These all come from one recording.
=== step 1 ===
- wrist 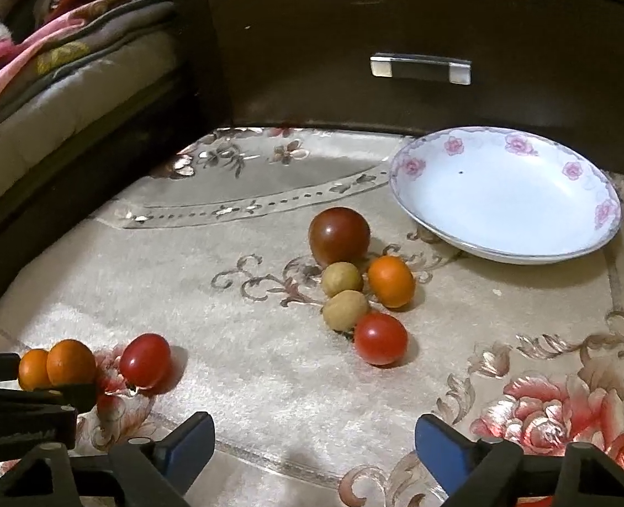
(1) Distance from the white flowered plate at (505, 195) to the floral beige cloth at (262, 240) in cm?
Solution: ~20.2cm.
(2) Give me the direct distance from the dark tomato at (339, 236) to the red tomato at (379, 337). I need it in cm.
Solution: ~7.8cm.
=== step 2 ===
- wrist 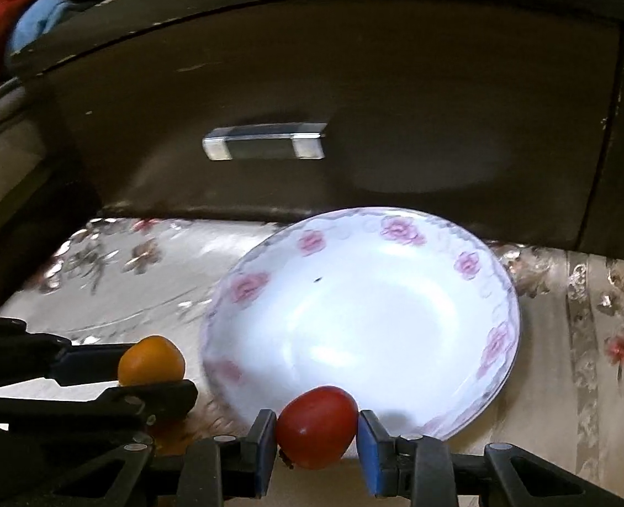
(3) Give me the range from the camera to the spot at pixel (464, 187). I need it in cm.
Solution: ~26.2cm.
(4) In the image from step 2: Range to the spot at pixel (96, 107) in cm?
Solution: ~32.0cm.
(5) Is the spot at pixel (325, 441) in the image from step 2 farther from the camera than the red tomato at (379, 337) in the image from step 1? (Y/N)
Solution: N.
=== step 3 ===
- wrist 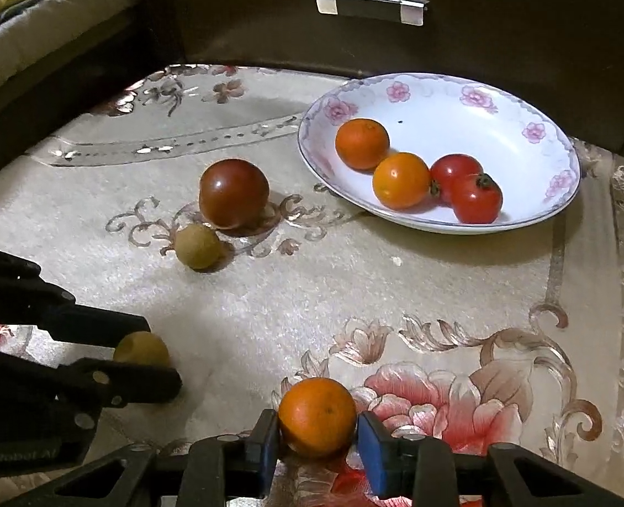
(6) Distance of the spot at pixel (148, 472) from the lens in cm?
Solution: ~7.2cm.
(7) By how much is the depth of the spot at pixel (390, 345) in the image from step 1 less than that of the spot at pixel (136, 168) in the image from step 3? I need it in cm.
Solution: 9.8cm.
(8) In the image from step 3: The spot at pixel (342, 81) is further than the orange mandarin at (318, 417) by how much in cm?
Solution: ~23.1cm.
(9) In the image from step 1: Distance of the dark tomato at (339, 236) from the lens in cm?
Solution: ~26.2cm.
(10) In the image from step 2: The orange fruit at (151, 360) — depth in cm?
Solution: ~17.0cm.
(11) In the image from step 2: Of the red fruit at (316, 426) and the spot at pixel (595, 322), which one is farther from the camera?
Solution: The spot at pixel (595, 322).
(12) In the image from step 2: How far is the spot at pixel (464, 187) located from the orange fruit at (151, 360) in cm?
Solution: ~21.9cm.
